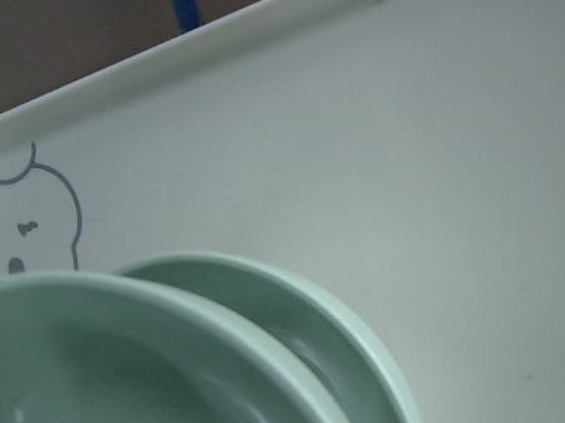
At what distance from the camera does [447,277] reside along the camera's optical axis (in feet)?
0.736

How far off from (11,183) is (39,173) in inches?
0.61

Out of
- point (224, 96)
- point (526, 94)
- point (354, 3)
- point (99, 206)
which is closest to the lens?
point (526, 94)

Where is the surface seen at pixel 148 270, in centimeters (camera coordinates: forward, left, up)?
(26.9, 5.1, -2.2)

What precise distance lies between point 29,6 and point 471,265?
210 mm

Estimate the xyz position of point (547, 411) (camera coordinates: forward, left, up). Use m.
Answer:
(0.213, -0.083, -0.063)

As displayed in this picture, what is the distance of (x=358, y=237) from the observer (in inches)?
9.33

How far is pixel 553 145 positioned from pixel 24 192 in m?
0.211

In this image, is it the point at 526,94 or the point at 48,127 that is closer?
the point at 526,94

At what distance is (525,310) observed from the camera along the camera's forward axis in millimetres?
215

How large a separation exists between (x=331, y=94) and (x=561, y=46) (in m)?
0.077

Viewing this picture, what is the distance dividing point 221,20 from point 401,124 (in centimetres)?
7.8

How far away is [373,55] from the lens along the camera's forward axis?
232 millimetres

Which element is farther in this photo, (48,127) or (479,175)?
(48,127)

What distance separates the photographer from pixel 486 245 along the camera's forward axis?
0.219m

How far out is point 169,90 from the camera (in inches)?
10.46

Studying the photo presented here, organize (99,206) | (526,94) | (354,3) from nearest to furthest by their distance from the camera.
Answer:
(526,94), (354,3), (99,206)

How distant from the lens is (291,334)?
0.239m

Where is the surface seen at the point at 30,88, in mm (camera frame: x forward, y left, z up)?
(296, 105, 52)

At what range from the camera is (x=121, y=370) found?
198 mm

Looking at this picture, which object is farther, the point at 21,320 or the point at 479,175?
the point at 479,175

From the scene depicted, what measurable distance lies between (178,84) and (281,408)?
0.132 metres

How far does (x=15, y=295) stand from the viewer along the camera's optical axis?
18.7cm
